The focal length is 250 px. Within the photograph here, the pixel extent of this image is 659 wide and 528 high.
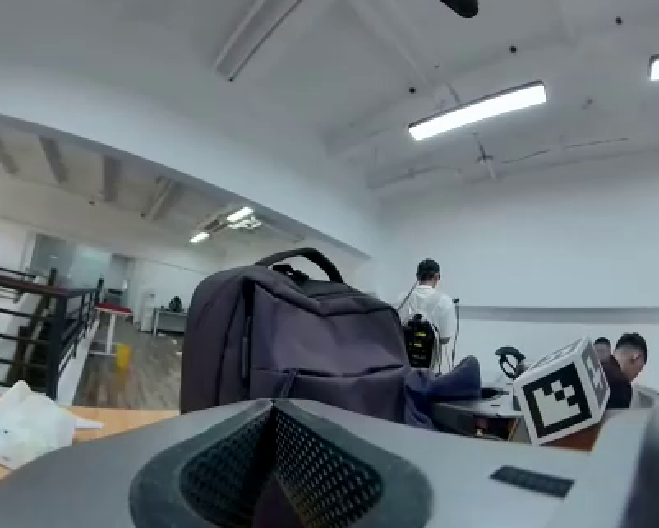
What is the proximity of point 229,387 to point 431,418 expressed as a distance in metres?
0.249

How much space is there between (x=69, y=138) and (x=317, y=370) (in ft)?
7.838

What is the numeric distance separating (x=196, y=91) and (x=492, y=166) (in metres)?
3.315

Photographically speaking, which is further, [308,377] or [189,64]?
[189,64]

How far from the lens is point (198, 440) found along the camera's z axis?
2.35 inches

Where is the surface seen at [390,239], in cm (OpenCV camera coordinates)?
(93.2, -37.7, 387.1)

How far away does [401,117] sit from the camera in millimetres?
2662

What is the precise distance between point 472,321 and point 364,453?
3.460 meters

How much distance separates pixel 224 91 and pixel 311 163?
1.290 m

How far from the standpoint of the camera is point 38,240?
2.801m

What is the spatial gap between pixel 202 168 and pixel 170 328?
4.412m

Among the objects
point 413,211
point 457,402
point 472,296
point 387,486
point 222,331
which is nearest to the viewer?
point 387,486

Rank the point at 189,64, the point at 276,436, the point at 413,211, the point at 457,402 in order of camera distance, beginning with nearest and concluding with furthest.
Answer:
the point at 276,436 < the point at 457,402 < the point at 189,64 < the point at 413,211

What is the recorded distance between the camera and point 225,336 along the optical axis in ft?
0.642

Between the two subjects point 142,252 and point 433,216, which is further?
point 142,252

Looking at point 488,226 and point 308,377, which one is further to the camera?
point 488,226

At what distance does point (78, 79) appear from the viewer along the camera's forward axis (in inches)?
42.78

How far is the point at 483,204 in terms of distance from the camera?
311.2 cm

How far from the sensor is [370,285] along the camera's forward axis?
382.2cm

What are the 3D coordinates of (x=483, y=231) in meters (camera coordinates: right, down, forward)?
(1.978, -0.425, 3.072)

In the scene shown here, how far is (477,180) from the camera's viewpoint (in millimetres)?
3217

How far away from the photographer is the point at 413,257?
11.774 feet

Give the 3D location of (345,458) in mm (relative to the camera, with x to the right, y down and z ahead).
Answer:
(7, 56, 62)
